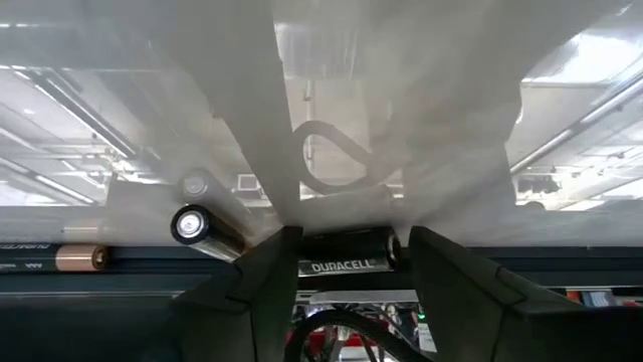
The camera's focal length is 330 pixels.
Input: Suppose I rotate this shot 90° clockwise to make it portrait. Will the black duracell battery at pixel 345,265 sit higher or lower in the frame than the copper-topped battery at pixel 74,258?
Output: lower
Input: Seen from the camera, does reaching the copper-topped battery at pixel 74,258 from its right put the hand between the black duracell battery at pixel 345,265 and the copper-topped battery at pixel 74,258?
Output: yes
